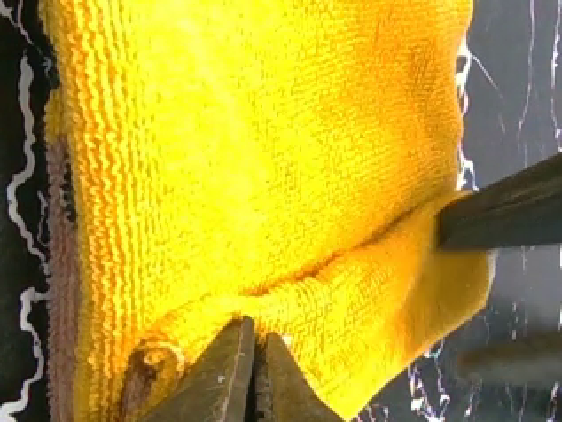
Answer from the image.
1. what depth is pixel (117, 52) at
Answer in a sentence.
The distance between the lens and pixel (117, 52) is 10.9 cm.
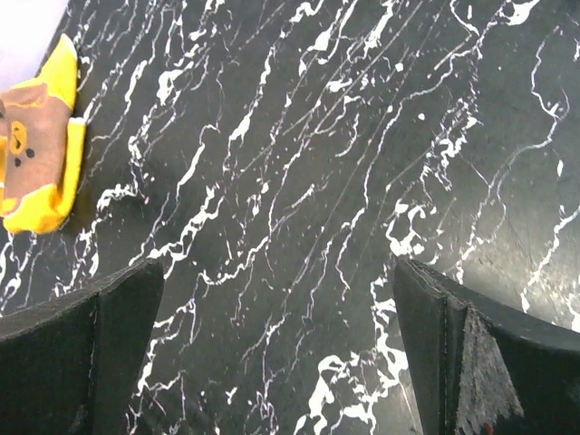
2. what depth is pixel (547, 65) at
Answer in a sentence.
The distance between the lens and pixel (547, 65) is 27.1 cm.
